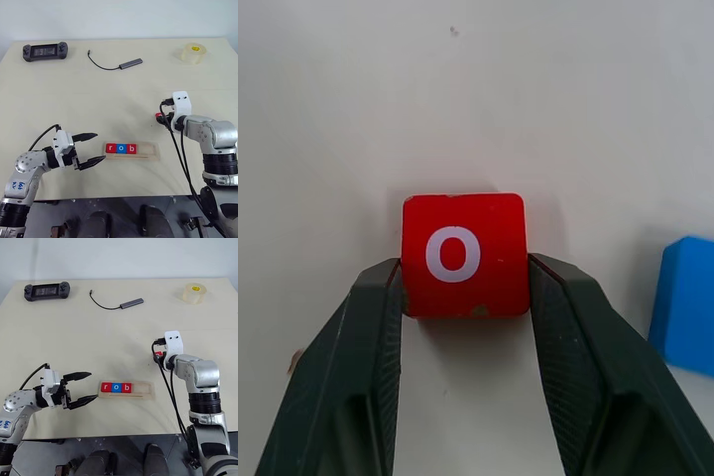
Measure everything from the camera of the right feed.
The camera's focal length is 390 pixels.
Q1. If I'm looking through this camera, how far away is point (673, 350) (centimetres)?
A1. 9.8

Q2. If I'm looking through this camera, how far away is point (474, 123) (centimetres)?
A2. 11.8

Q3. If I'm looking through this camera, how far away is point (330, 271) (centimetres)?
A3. 11.0

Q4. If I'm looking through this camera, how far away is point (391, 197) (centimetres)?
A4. 11.5

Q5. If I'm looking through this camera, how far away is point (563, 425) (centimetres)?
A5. 7.4

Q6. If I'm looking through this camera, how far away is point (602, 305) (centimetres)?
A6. 7.1

